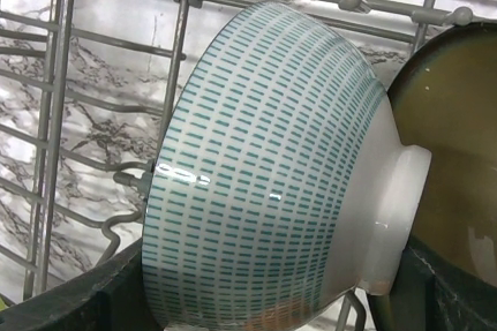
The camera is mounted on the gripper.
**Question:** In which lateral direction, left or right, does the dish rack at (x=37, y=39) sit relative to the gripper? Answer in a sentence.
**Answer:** Relative to the gripper, the dish rack at (x=37, y=39) is on the left.

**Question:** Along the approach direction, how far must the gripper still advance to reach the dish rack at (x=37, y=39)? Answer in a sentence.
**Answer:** To be level with the dish rack at (x=37, y=39), the gripper must still advance 14.7 centimeters.

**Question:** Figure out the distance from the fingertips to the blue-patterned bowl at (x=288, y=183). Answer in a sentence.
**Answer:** The distance from the fingertips to the blue-patterned bowl at (x=288, y=183) is 4.1 centimeters.

